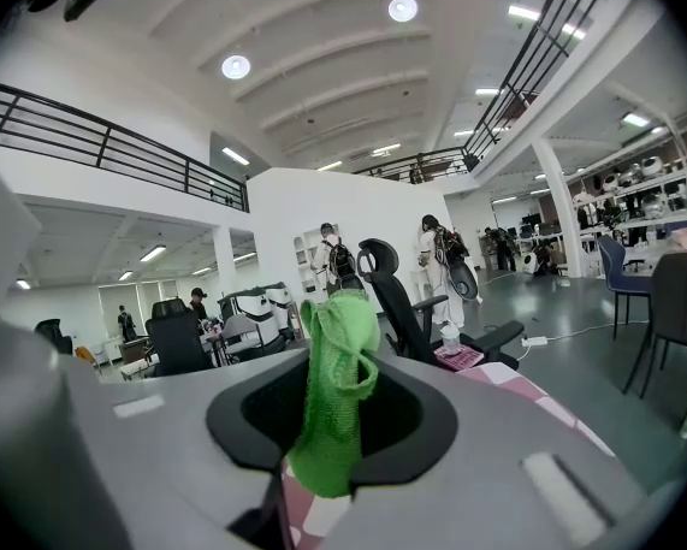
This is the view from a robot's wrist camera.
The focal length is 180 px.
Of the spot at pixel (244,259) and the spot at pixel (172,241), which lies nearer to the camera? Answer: the spot at pixel (172,241)
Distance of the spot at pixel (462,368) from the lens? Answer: 2.5 ft
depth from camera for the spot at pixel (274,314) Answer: 9.7 ft
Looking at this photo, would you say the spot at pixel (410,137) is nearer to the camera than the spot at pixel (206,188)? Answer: no
